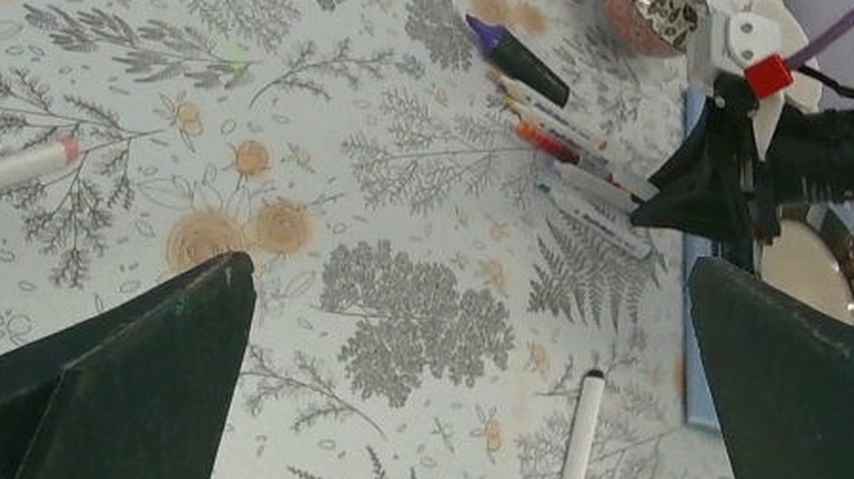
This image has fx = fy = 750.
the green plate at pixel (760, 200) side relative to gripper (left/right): Not in the image.
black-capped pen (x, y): (573, 468)
